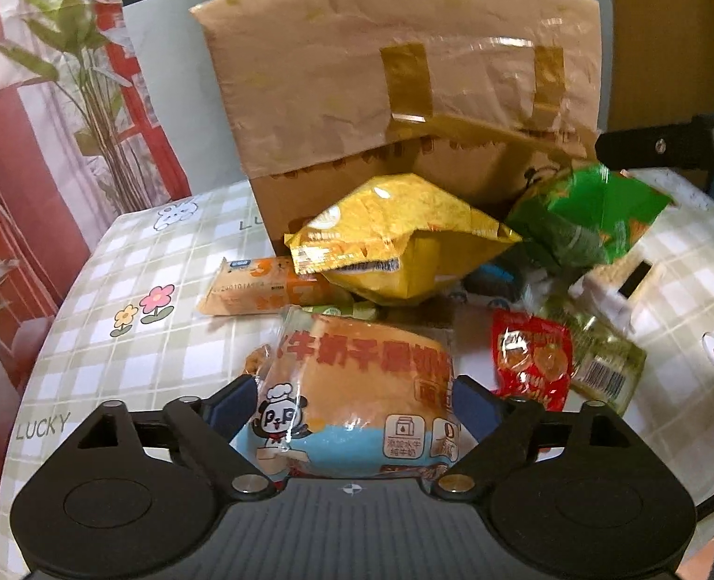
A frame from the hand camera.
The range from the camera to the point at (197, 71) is 89.4 centimeters.
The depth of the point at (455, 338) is 21.6 centimeters.
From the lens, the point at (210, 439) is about 7.3 centimeters away.
